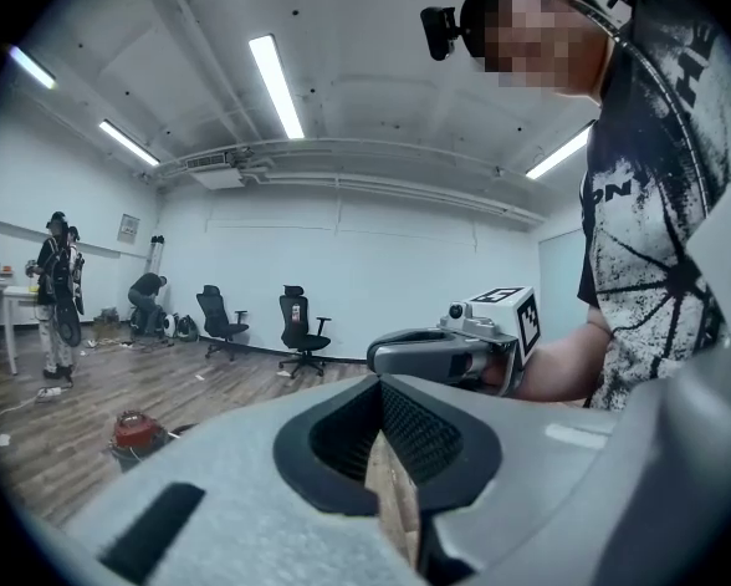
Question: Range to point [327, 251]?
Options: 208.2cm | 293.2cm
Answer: 293.2cm

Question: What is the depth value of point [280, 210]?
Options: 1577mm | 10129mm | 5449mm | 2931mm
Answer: 2931mm

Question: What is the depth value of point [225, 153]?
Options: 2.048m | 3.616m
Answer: 2.048m

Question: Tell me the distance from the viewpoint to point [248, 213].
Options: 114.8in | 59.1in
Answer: 114.8in

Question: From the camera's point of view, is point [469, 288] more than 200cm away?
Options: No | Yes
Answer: Yes

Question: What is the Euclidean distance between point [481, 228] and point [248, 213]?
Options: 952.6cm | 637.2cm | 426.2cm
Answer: 426.2cm

